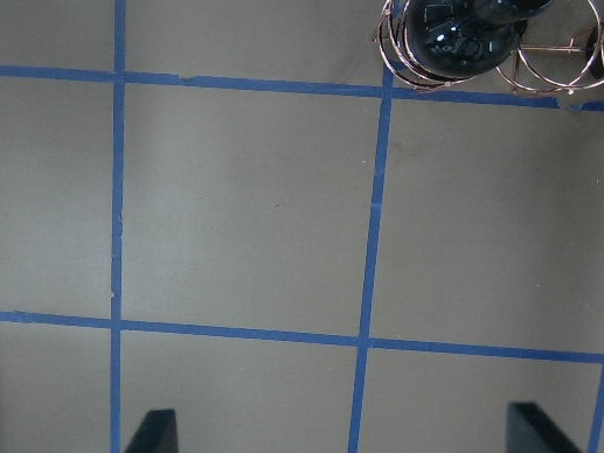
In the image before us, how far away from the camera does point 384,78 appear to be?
0.484 meters

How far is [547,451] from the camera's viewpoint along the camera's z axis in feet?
0.403

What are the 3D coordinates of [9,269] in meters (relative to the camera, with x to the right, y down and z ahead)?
(-0.287, 0.042, 0.531)

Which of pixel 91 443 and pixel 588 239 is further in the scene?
pixel 91 443

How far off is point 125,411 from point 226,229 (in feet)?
0.721

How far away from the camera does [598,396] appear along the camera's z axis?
0.535 meters

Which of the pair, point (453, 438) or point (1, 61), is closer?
point (1, 61)

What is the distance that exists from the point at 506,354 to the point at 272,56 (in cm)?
36.2

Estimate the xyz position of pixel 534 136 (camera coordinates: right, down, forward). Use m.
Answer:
(0.211, -0.082, 0.489)

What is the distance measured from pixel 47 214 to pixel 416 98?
365mm

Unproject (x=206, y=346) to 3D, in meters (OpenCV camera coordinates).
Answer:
(-0.095, 0.119, 0.540)

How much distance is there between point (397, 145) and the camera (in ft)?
1.624

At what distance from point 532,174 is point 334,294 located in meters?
0.215

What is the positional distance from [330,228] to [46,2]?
1.082ft

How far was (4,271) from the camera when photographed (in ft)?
1.746

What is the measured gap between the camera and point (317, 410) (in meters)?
0.549

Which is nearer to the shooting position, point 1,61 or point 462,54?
point 462,54

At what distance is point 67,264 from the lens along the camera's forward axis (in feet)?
1.734

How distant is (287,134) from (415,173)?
0.123 meters

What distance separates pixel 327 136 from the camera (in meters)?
0.496

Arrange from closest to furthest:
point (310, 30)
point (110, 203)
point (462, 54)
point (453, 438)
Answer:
point (462, 54) < point (310, 30) < point (110, 203) < point (453, 438)

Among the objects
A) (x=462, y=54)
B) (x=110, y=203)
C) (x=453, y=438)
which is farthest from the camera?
(x=453, y=438)

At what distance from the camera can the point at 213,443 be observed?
0.560 metres
